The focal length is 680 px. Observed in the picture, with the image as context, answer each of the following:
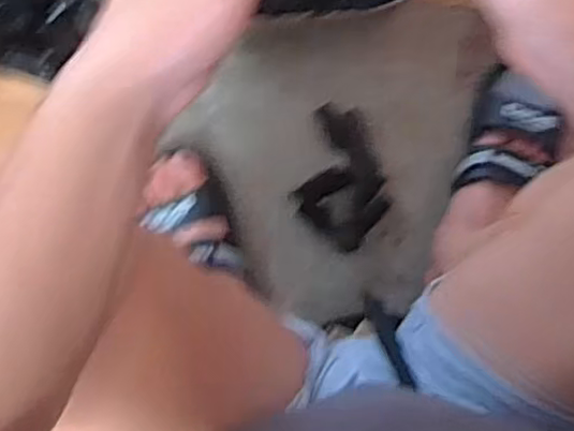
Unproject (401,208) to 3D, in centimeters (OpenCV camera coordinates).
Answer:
(13.6, -0.8, 80.1)

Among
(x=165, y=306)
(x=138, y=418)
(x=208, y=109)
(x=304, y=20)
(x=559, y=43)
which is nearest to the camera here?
(x=559, y=43)

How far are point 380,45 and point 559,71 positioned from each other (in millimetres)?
507

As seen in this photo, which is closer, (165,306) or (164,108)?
(164,108)

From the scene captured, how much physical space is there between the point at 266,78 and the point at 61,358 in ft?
1.536

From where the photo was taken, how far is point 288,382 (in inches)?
22.16

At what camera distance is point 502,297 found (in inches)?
19.16

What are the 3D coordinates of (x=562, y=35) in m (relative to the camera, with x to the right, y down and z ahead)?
(0.110, -0.072, 0.261)

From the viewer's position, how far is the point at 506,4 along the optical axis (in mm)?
263

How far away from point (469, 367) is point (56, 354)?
12.36 inches

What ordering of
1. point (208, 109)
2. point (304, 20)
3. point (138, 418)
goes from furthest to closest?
1. point (208, 109)
2. point (304, 20)
3. point (138, 418)

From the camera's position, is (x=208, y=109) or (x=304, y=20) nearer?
(x=304, y=20)

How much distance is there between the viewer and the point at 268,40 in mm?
714

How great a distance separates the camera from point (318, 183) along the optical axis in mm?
791

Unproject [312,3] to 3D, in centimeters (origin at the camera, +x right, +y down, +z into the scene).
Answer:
(2.7, -22.6, 71.5)

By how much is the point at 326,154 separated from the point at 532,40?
51.3 cm

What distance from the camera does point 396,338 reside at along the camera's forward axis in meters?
0.617

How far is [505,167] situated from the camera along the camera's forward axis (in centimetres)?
70.9

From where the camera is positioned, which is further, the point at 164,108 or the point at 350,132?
the point at 350,132

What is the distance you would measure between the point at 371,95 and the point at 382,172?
0.090 meters

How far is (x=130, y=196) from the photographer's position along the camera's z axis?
1.058 feet

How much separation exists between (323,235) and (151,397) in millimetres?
379

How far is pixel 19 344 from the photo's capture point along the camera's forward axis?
0.320m
